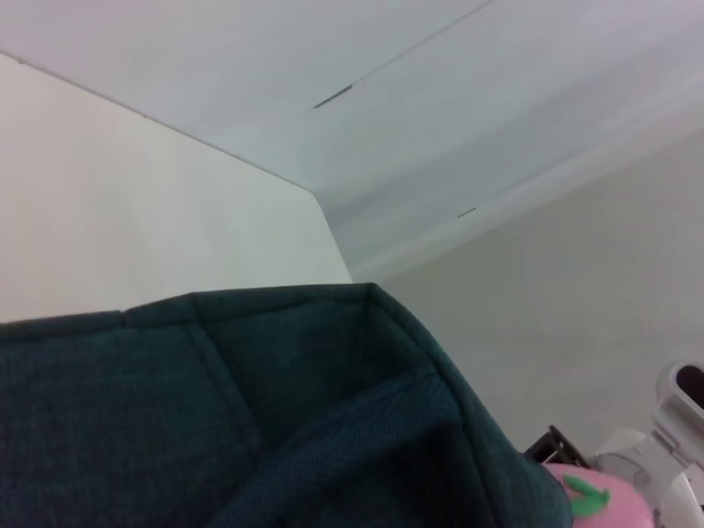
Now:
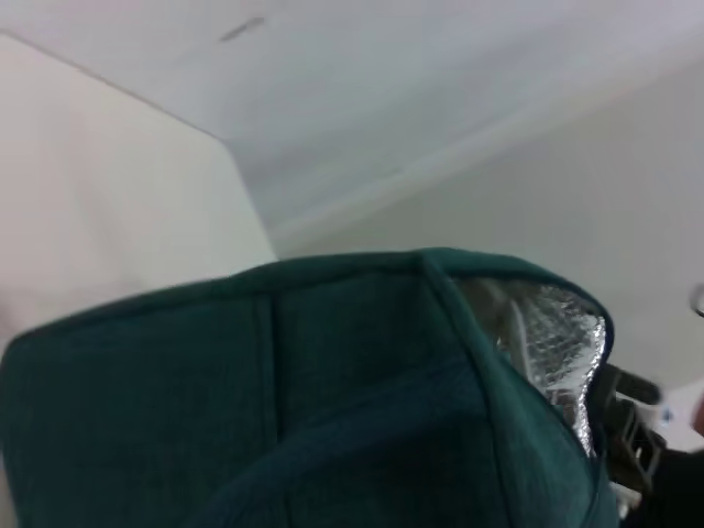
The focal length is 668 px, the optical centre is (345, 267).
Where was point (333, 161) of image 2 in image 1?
[410, 201]
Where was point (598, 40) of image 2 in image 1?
[666, 77]
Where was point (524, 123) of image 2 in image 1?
[598, 157]
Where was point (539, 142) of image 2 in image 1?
[615, 174]
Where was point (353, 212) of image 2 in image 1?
[431, 248]
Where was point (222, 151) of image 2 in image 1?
[309, 198]
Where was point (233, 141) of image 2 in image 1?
[319, 189]
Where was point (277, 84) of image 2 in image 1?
[358, 138]
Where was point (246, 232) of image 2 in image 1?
[332, 271]
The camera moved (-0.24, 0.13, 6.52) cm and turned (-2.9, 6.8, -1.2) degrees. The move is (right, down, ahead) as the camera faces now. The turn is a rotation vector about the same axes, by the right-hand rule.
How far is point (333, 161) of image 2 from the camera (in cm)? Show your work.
Same point in image 1: (410, 201)
Lens distortion: small
Corrected for the turn = (410, 201) rotated by (2.9, -6.8, 1.2) degrees = (332, 168)
Shift in y = 168 - 161 = 7 px, too small to triangulate
Estimated depth ≈ 103.1 cm
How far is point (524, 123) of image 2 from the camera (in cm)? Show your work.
Same point in image 1: (598, 157)
Lens distortion: small
Corrected for the turn = (598, 157) rotated by (2.9, -6.8, 1.2) degrees = (515, 131)
Shift in x = 515 - 524 = -9 px, too small to triangulate
Estimated depth ≈ 130.2 cm
